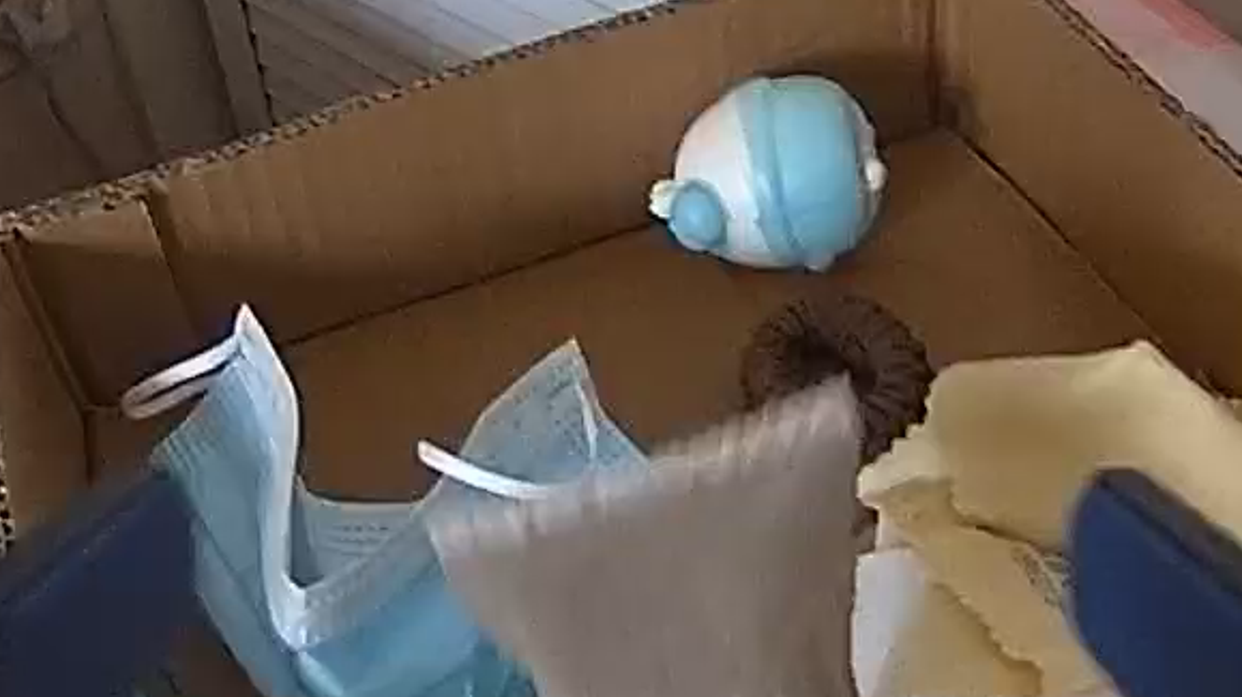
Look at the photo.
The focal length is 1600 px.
<question>From what you can see, is the blue-white toy narrow enough to fit between fingers opened to 0.09 m? (Y/N)</question>
<answer>Y.</answer>
<question>Left or right: which way does the cardboard box located at [453, 224] travel to reach the blue-white toy in this shot?</question>
<answer>Right.</answer>
<question>Compared with the yellow cloth located at [1000, 455], which side is the cardboard box located at [453, 224] on in the image, left or right?</question>
<answer>Left.</answer>
<question>Compared with the blue-white toy, is the yellow cloth located at [1000, 455] down or up in the picture?</question>
<answer>Down.</answer>
<question>Which side of the dark scrunchie is the cardboard box located at [453, 224] on in the image, left or right?</question>
<answer>Left.</answer>
<question>with the cardboard box located at [453, 224] as reference, is the yellow cloth located at [1000, 455] up or down in the image</question>
<answer>Down.</answer>
<question>Which way does the dark scrunchie have to go in the picture to reach the blue-white toy? Up or down?</question>
<answer>Up.</answer>
